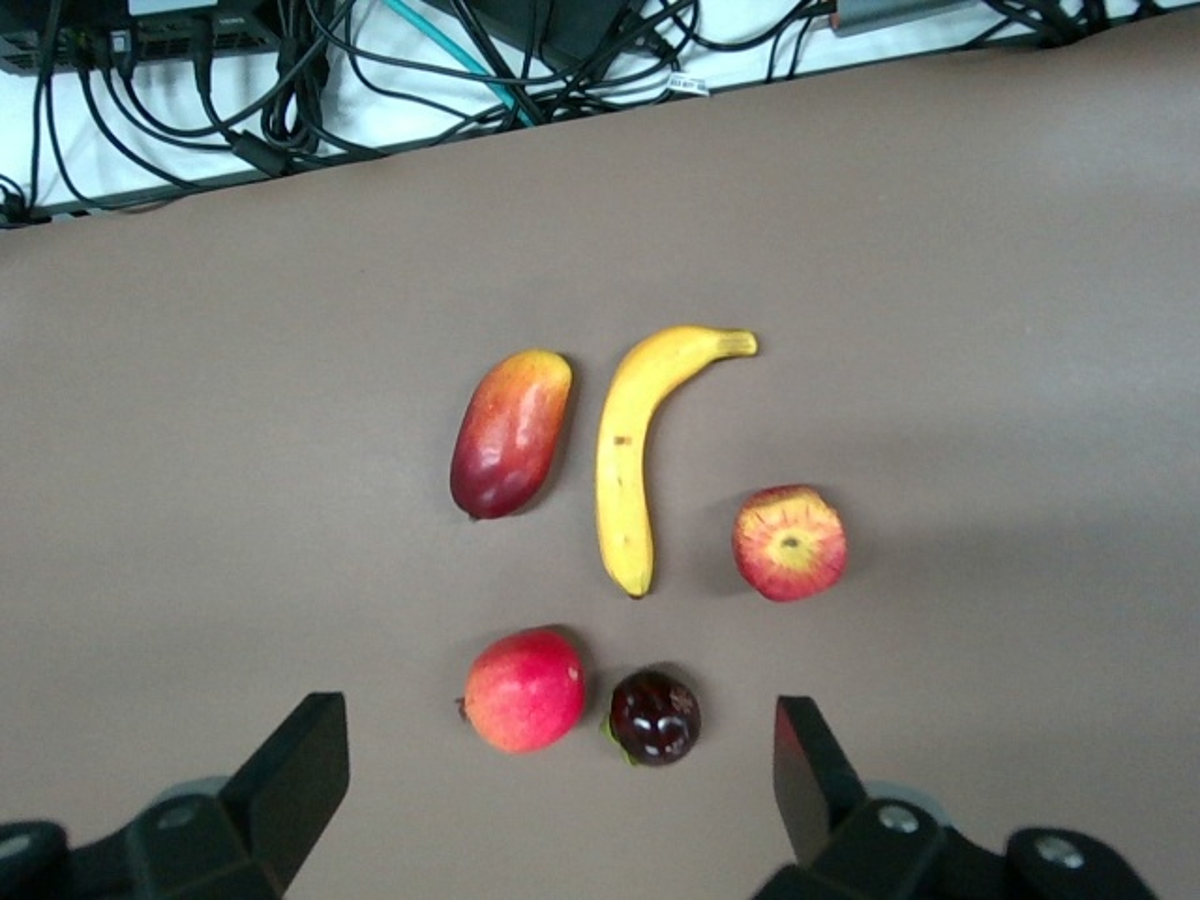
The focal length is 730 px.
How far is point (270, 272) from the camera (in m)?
0.553
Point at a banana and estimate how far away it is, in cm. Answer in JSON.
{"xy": [672, 355], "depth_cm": 47.9}
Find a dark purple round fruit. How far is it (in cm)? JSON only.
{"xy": [657, 711], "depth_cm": 45.9}
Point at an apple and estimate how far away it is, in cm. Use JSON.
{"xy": [790, 539], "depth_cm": 43.4}
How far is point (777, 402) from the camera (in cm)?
49.7
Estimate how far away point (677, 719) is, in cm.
45.8
